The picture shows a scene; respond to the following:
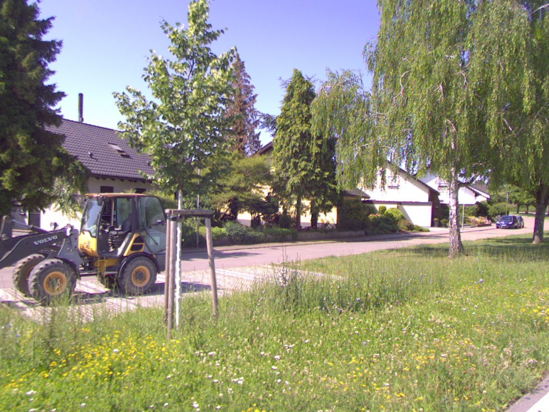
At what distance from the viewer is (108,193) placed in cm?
1093

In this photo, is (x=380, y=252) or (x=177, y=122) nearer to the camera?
(x=177, y=122)

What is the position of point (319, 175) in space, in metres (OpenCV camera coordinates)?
(2.95, -1.98, 30.93)

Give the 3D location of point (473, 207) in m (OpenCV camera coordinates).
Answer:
(26.44, 0.24, 63.33)

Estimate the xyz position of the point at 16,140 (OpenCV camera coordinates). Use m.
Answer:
(-9.94, -2.45, 16.80)

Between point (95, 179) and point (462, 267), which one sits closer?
point (462, 267)

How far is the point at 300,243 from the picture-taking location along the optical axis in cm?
2797

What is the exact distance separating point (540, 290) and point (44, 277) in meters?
9.63

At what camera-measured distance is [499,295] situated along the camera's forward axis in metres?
8.18

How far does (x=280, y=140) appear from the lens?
104 ft

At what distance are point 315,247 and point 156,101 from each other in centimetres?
2052

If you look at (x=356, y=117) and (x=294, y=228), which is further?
(x=294, y=228)

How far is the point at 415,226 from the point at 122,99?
133ft

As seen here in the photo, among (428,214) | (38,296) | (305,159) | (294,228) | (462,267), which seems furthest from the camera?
(428,214)

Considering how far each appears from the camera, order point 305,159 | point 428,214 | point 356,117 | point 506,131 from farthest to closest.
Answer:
point 428,214 > point 305,159 > point 356,117 > point 506,131

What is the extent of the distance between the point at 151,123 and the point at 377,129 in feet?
50.6

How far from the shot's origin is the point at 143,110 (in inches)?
237

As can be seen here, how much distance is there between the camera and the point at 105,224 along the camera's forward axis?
11.5 metres

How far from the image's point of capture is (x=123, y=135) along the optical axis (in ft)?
20.1

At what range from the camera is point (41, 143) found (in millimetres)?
18535

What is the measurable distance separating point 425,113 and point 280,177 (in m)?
15.0

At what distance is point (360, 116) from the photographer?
20.1m

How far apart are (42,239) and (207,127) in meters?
6.20
